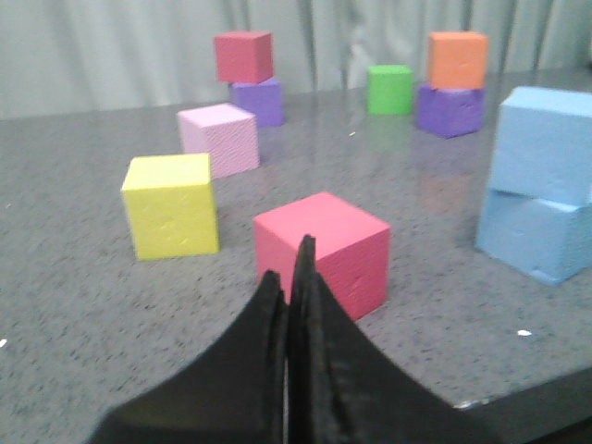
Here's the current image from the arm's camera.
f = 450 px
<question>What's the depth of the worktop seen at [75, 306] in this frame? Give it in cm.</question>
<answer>29.8cm.</answer>
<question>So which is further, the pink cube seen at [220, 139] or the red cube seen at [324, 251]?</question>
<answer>The pink cube.</answer>
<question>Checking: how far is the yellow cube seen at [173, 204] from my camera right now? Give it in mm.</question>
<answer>326mm.</answer>
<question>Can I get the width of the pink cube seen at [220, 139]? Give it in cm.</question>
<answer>8.6cm.</answer>
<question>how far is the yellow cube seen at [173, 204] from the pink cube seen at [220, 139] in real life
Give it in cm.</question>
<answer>15.0cm.</answer>
